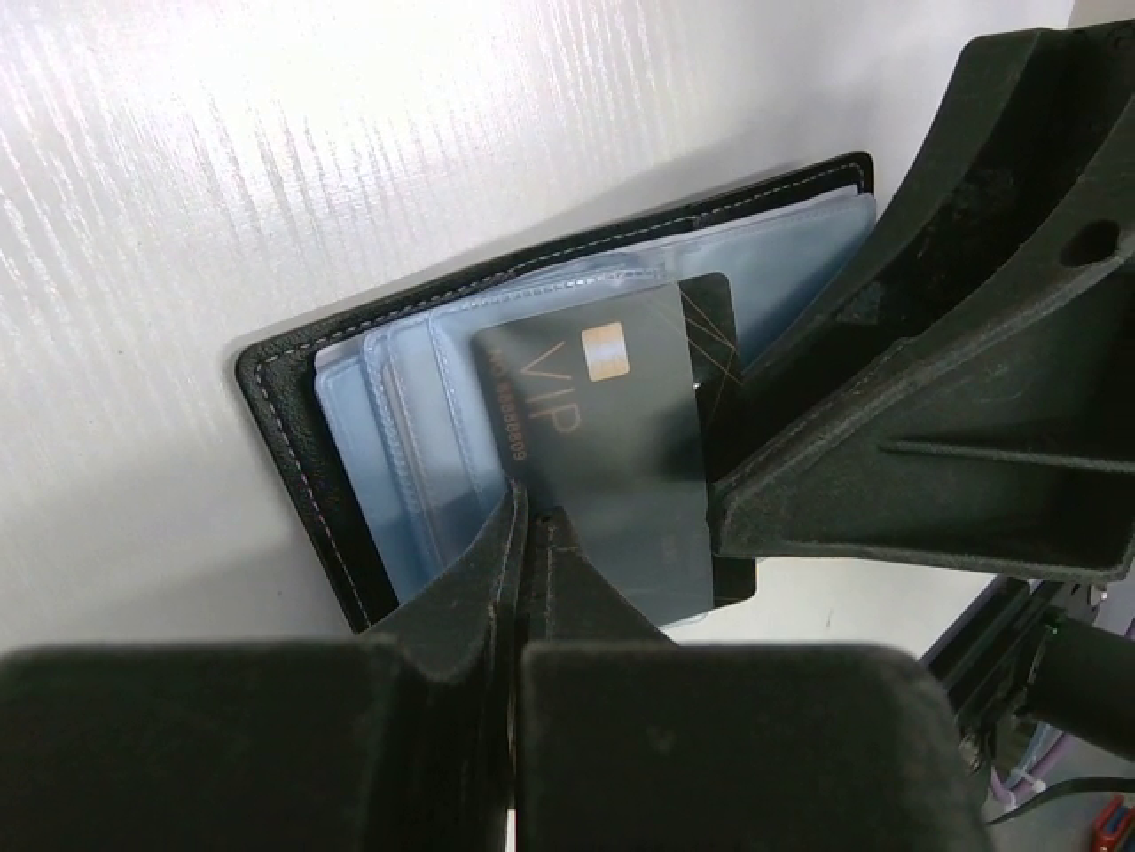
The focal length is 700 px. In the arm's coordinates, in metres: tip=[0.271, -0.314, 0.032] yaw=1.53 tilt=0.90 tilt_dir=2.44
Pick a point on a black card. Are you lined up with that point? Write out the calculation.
Black card: at (605, 444)
Spot straight below the gripper: (500, 503)
Error right in the image ≈ 0.012 m
Error up in the image ≈ 0.017 m
Image right, in the arm's axes = (cos(yaw), sin(yaw)) = (cos(1.53), sin(1.53)) = (0.041, 0.999)
Image up, in the arm's axes = (-sin(yaw), cos(yaw)) = (-0.999, 0.041)
Move = error right · image right + error up · image up = 0.012 · (0.041, 0.999) + 0.017 · (-0.999, 0.041) = (-0.016, 0.013) m
Goal = tip + move = (0.271, -0.314) + (-0.016, 0.013) = (0.255, -0.301) m
Length of the move = √((-0.016)² + 0.013²) = 0.021 m
Lined up (within 0.02 m)? 0.021 ≥ 0.02, so no
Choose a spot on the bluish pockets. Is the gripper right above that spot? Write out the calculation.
Bluish pockets: at (417, 444)
Spot straight below the gripper: (500, 503)
Error right in the image ≈ -0.025 m
Error up in the image ≈ 0.019 m
Image right, in the arm's axes = (cos(yaw), sin(yaw)) = (cos(1.53), sin(1.53)) = (0.041, 0.999)
Image up, in the arm's axes = (-sin(yaw), cos(yaw)) = (-0.999, 0.041)
Move = error right · image right + error up · image up = -0.025 · (0.041, 0.999) + 0.019 · (-0.999, 0.041) = (-0.020, -0.024) m
Goal = tip + move = (0.271, -0.314) + (-0.020, -0.024) = (0.251, -0.338) m
Length of the move = √((-0.020)² + (-0.024)²) = 0.031 m
Lined up (within 0.02 m)? 0.031 ≥ 0.02, so no
